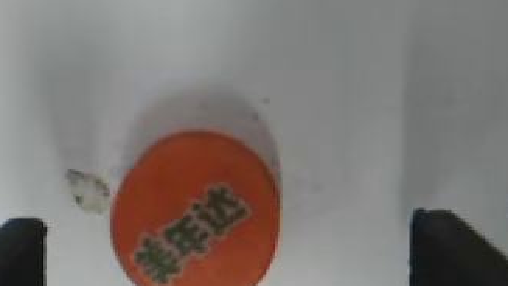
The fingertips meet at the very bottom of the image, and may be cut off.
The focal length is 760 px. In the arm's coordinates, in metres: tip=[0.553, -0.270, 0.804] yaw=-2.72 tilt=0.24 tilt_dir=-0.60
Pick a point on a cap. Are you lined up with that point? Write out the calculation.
Cap: pixel (198, 219)
Where the gripper would land: (233, 260)
Offset right in the image ≈ -0.006 m
Offset up in the image ≈ 0.007 m
Image right, in the arm's axes = (cos(yaw), sin(yaw)) = (cos(-2.72), sin(-2.72)) = (-0.912, -0.409)
Image up, in the arm's axes = (-sin(yaw), cos(yaw)) = (0.409, -0.912)
Move = offset right × image right + offset up × image up = -0.006 × (-0.912, -0.409) + 0.007 × (0.409, -0.912) = (0.008, -0.004) m
Target = tip + move = (0.553, -0.270) + (0.008, -0.004) = (0.561, -0.274) m
Length of the move = √(0.008² + (-0.004)²) = 0.009 m
Lined up (within 0.02 m)? 0.009 < 0.02, so yes
